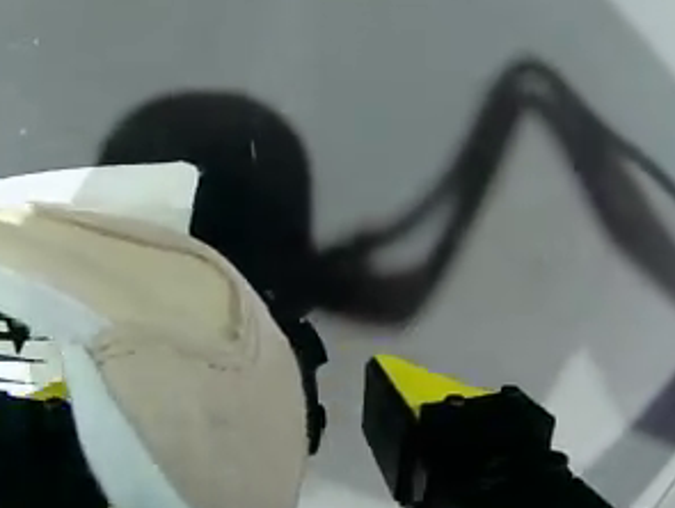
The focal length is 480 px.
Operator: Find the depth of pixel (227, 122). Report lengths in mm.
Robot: 147 mm
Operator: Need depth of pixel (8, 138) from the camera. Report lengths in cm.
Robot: 12.6 cm
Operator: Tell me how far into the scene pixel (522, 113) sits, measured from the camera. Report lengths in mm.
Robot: 180 mm
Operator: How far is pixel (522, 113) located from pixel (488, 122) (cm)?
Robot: 1.8 cm
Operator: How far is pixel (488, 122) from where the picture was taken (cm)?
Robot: 17.6 cm
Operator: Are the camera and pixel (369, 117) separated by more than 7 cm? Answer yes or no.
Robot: yes
